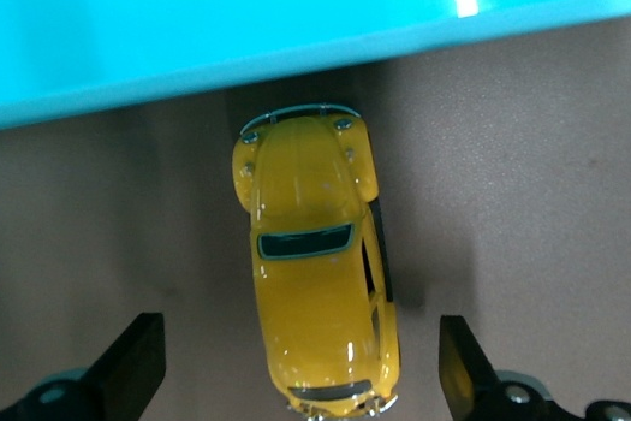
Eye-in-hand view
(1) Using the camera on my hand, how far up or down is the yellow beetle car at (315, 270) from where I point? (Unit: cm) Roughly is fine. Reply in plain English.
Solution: On the wrist cam picture, the yellow beetle car at (315, 270) is away from where the fingers aim, vertically, by 3 centimeters up.
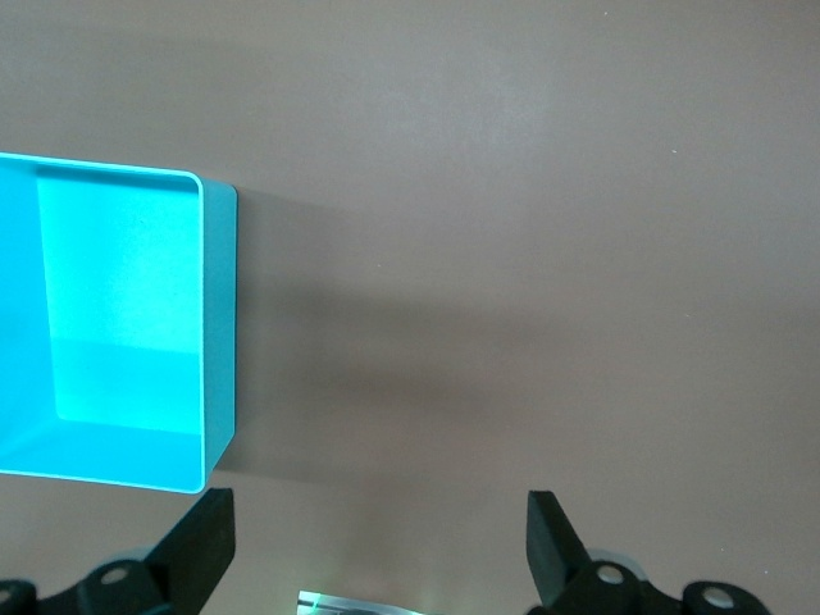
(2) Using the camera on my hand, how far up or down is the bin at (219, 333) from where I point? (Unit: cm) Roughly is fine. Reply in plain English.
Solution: On the wrist cam picture, the bin at (219, 333) is away from where the fingers aim, vertically, by 1 centimeter up.
